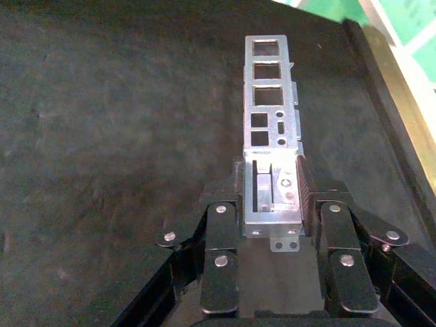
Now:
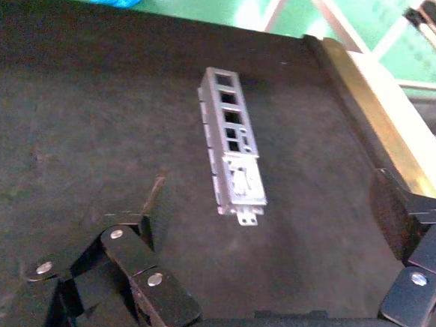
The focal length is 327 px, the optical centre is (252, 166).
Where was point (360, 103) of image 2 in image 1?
[396, 101]
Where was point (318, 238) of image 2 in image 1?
hidden
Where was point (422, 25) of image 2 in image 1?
out of view
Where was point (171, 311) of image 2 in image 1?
on the gripper
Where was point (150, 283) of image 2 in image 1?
on the gripper
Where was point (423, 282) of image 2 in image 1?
on the gripper
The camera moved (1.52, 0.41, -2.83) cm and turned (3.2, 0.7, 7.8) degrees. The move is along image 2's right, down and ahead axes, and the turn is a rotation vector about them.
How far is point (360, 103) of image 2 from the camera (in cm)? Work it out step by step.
In image 1: (396, 101)
Lens distortion: small
Corrected for the turn = (396, 101) rotated by (-3.2, -0.7, -7.8) degrees = (381, 102)
Disparity in x = 381 - 360 = 21 px
Pixels from centre = 381 - 252 = 129 px
Depth = (focal length * move right - pixels from centre * move ahead) / disparity = (327 * 1.52 - 129 * (-2.83)) / 21 = (497.04 - (-365.07)) / 21 = 862.11 / 21 = 41.1 cm
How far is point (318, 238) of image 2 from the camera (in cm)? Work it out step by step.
In image 1: hidden, so can't triangulate
Estimated depth: about 28.4 cm
